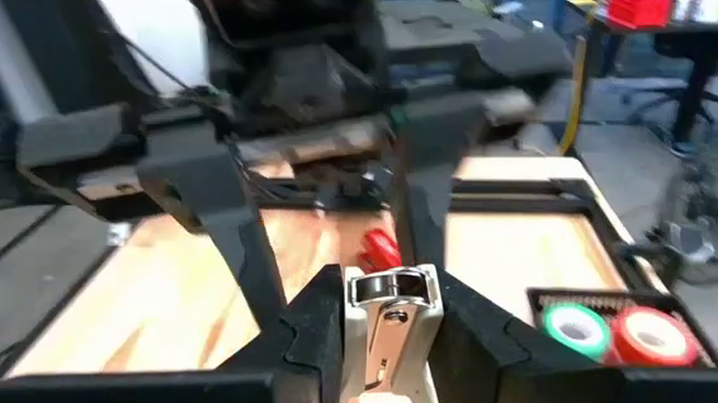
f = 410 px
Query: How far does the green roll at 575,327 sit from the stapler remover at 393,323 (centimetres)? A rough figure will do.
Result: It comes to 40 centimetres.
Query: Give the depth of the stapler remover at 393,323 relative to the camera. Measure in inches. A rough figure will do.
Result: Estimated at 3 inches.
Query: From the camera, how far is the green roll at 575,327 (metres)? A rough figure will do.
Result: Roughly 0.41 metres.
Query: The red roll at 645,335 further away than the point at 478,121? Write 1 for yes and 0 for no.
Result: 1
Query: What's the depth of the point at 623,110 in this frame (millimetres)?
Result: I'd estimate 3134 millimetres.
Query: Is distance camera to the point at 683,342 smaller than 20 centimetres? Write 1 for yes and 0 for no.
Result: 0
